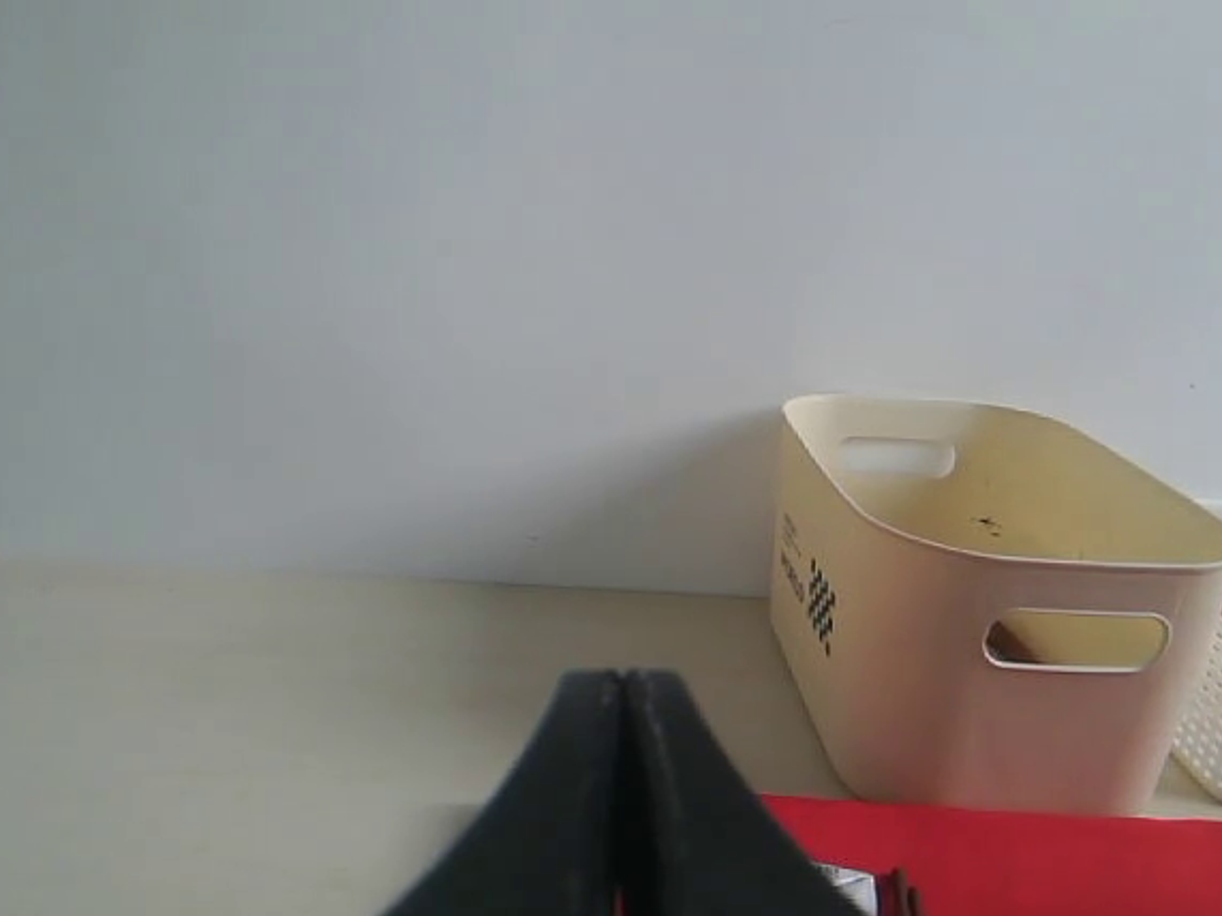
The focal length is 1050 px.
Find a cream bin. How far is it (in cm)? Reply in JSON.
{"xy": [946, 666], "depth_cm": 44.8}
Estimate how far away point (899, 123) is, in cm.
57.2
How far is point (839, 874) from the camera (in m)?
0.392
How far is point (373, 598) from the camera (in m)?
0.647
